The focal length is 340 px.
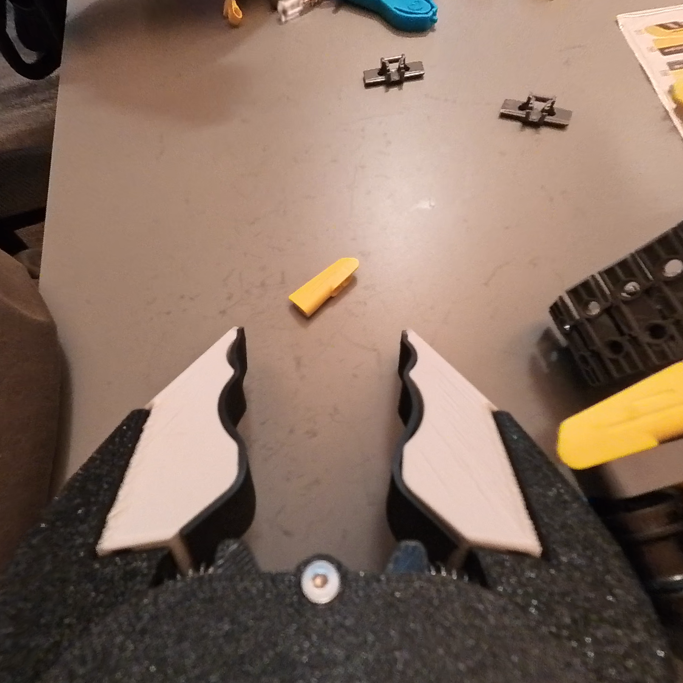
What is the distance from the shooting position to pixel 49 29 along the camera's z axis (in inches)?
31.84

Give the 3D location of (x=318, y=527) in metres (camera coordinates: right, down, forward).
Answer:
(-0.010, 0.079, 0.139)

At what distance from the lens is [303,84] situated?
0.243 m

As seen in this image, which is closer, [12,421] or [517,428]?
[517,428]

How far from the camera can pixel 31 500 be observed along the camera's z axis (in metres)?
0.137

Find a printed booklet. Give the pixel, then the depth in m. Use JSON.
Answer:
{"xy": [670, 44], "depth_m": 0.229}

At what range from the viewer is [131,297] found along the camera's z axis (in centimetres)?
18.8

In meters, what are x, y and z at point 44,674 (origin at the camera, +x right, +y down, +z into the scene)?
(-0.040, 0.045, 0.041)

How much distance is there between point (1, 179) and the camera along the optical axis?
0.324m

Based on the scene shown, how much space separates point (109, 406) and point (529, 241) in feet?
0.752

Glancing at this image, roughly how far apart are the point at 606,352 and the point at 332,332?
0.361 ft

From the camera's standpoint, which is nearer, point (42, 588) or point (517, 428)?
point (42, 588)

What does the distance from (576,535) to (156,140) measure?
11.52 inches

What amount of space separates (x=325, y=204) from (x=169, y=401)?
15.2cm

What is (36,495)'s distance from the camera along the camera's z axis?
0.455 feet

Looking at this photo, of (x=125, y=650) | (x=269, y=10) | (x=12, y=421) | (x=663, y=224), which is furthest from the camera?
(x=269, y=10)

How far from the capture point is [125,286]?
191 millimetres

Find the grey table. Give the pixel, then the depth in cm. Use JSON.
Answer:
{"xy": [229, 185], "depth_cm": 21.4}

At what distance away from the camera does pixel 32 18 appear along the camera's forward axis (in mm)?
806
